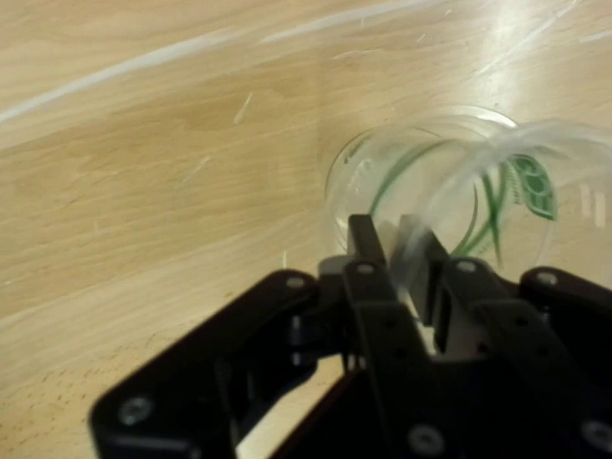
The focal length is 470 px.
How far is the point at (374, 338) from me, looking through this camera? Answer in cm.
Roughly 9.1cm from the viewpoint.
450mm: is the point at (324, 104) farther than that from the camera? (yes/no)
No.
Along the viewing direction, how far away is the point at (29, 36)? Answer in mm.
Looks like 242mm.
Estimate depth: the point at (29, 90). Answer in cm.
Roughly 24.6cm.
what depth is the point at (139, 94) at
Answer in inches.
I'd say 10.2in.
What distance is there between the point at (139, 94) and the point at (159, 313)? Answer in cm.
They're about 12.5cm apart.
